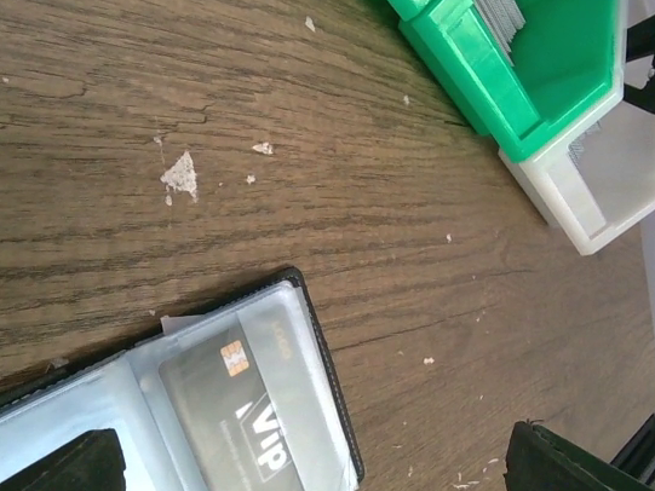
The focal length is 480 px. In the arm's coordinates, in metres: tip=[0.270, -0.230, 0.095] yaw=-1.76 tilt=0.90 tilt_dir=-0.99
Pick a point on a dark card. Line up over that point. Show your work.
Dark card: at (214, 385)
Going straight down, the gripper lands at: (155, 419)
Offset right in the picture ≈ 0.019 m
Offset up in the picture ≈ 0.010 m
Picture right, in the arm's axes = (cos(yaw), sin(yaw)) = (cos(-1.76), sin(-1.76)) = (-0.188, -0.982)
Picture up, in the arm's axes = (-sin(yaw), cos(yaw)) = (0.982, -0.188)
Move = offset right · picture right + offset up · picture up = 0.019 · (-0.188, -0.982) + 0.010 · (0.982, -0.188) = (0.006, -0.021) m
New position = tip + move = (0.270, -0.230) + (0.006, -0.021) = (0.276, -0.251) m
Distance to move = √(0.006² + (-0.021)²) = 0.022 m
Already lined up (within 0.02 m)? 0.022 ≥ 0.02, so no
